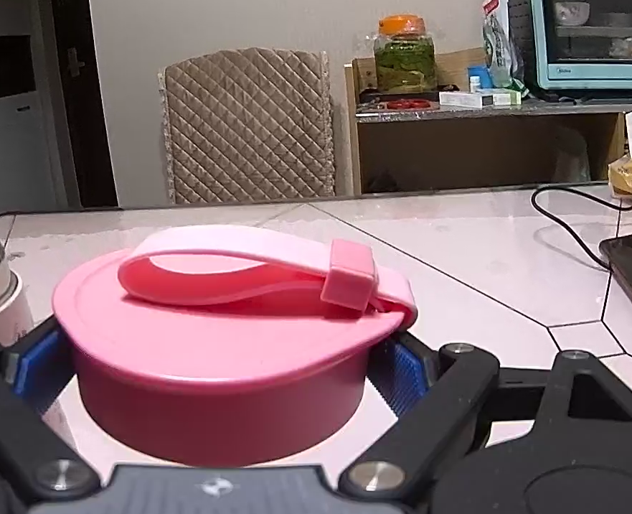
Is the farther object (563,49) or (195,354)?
(563,49)

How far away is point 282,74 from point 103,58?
1.844 feet

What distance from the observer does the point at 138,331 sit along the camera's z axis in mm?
112

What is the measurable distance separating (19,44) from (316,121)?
2405 mm

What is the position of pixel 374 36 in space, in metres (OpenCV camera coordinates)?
(0.160, -0.538, 1.250)

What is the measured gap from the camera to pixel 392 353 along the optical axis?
12.1cm

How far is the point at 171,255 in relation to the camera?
0.129 m

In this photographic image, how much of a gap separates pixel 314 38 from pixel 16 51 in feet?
7.535

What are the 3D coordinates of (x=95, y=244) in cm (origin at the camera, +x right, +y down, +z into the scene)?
(-24.4, -1.1, 55.9)

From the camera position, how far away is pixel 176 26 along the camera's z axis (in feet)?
4.286

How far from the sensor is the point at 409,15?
1.127 metres

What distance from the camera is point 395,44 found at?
1.135 meters

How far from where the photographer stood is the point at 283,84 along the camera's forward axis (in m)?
1.216

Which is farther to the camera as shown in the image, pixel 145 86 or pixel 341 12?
pixel 145 86

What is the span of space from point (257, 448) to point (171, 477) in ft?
0.183

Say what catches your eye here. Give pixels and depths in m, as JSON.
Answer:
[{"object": "loop strap", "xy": [289, 281], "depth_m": 0.124}]

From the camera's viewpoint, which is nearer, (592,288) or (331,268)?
(331,268)

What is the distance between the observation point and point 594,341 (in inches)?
12.14
